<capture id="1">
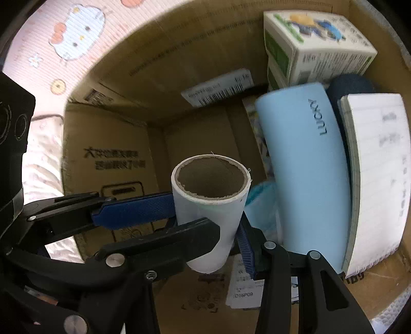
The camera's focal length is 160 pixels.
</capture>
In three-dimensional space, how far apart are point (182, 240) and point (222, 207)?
About 2.4cm.
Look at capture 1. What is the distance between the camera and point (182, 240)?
It's about 6.6cm away.
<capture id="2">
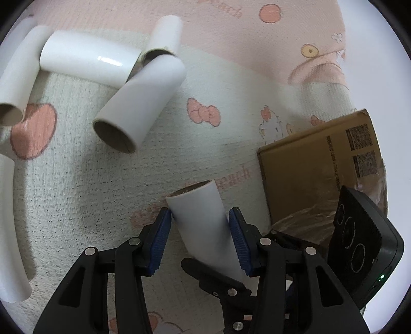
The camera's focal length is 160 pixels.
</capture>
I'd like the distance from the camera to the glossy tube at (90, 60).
The glossy tube at (90, 60) sits about 8.2cm away.
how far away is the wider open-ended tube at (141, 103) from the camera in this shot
Estimated at 10.2cm.
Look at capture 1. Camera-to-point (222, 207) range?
7.5cm.
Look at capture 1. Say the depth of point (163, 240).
It's 6.1cm away.
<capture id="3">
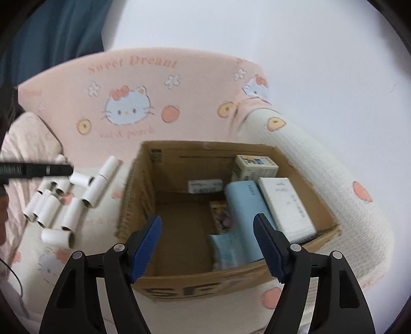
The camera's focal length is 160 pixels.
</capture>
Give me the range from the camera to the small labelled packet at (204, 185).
That's 36.3cm.
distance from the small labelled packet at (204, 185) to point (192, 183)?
Roughly 2.8cm in a straight line.
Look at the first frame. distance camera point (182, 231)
Roughly 6.6cm from the viewpoint.
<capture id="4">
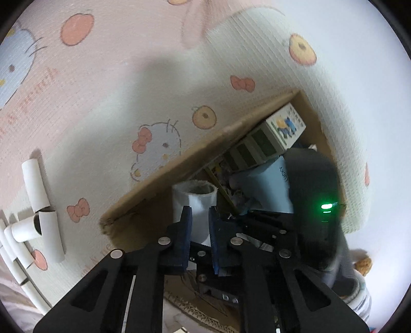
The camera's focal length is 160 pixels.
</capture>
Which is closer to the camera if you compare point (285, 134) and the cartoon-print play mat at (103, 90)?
The closer one is point (285, 134).
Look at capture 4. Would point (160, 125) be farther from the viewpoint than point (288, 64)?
yes
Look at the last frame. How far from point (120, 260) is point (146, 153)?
Around 25.0cm.
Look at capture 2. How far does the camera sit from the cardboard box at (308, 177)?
Maybe 18.9cm.
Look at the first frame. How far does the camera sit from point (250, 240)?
That's 7.7cm.
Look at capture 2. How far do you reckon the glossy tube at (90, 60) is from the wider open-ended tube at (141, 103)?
Somewhere around 6.9cm.
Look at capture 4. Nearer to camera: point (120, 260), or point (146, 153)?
Point (120, 260) is nearer the lens.
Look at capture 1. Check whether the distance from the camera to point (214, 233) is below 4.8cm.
no
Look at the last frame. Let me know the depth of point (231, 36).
21.0cm.
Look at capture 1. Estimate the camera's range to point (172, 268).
5.7cm from the camera.
